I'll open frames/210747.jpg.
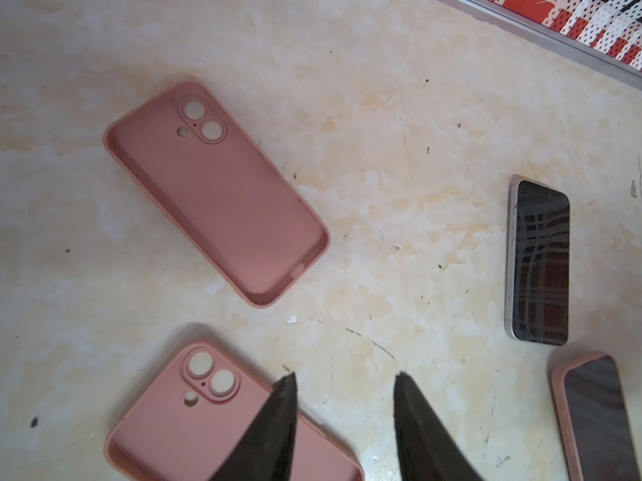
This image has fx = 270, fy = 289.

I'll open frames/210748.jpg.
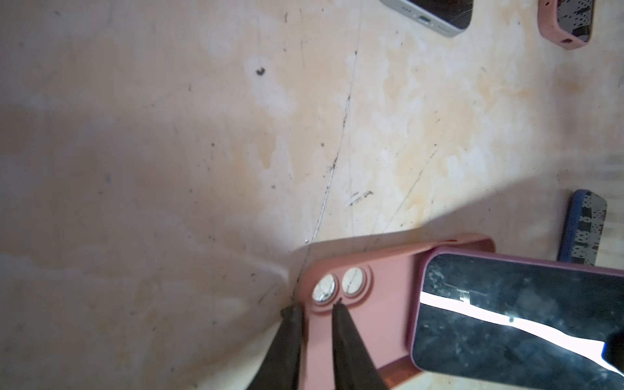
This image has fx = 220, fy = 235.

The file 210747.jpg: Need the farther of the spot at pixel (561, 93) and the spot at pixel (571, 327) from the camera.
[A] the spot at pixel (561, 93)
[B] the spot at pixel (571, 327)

[A]

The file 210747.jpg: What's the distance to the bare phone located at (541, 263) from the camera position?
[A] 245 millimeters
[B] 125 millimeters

[A]

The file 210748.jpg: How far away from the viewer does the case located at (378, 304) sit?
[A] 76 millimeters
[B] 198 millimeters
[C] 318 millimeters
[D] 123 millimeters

[D]

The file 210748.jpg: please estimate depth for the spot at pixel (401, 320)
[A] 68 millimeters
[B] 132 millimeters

[B]

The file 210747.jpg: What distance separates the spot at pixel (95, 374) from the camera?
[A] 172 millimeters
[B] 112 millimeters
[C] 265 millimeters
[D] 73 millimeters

[A]

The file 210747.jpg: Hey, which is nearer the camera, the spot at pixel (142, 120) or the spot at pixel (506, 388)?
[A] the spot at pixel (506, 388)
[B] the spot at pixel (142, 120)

[B]

